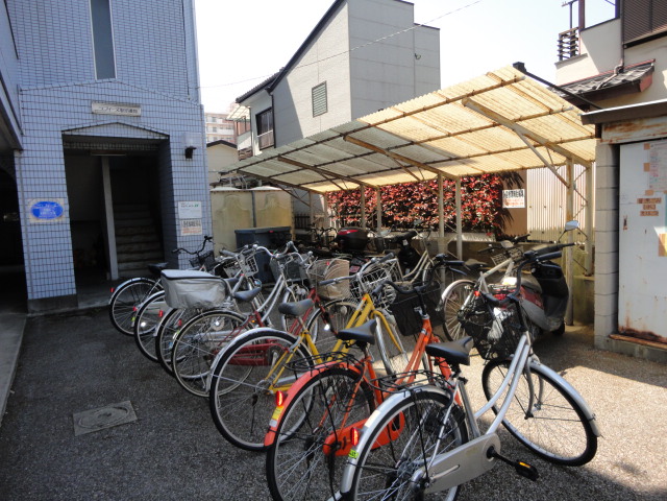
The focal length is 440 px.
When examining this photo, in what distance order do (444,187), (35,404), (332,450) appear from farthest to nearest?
(444,187), (35,404), (332,450)

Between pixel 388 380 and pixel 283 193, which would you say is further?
pixel 283 193

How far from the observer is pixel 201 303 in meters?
3.63

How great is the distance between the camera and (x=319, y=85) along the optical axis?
15359mm

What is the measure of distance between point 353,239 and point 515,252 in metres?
3.92

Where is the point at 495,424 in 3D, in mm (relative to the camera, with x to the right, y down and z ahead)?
(897, 961, 2422)

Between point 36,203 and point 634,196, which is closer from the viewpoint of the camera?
point 634,196

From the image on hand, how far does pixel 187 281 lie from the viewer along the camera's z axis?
3.59m

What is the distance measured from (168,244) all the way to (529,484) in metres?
8.06

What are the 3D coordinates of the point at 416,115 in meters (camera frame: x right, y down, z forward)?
(1.06, -1.72, 5.58)

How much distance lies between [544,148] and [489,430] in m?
5.06

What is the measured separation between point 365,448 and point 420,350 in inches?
44.4

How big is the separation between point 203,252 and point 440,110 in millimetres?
5133

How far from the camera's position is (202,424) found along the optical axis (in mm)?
3436

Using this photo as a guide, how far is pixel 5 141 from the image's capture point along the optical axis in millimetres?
6422

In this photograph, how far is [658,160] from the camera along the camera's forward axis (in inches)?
161

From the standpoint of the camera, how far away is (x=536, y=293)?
15.6 feet

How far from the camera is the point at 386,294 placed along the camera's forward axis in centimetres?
402

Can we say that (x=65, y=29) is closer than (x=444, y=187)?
Yes

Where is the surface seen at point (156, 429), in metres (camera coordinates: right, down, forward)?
(-1.37, 1.38, 3.39)

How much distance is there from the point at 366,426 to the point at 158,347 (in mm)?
2649

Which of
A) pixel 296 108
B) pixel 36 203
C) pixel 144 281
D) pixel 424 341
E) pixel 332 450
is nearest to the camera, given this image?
pixel 332 450

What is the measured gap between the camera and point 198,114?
8.64 m
